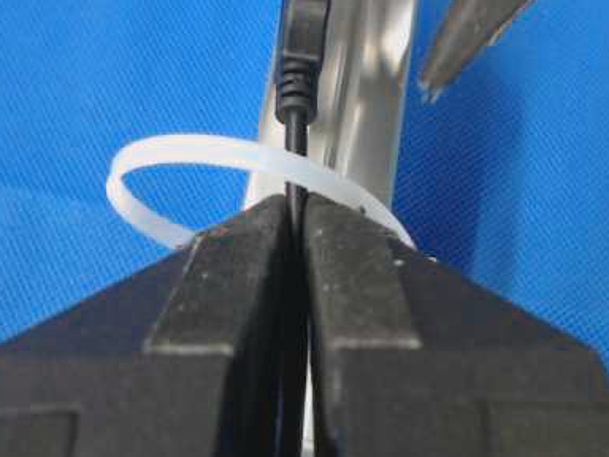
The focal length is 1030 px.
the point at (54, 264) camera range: 22.9cm
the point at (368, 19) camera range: 22.9cm
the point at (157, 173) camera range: 23.9cm
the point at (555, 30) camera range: 26.3cm
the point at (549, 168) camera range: 24.6cm
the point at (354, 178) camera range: 21.3cm
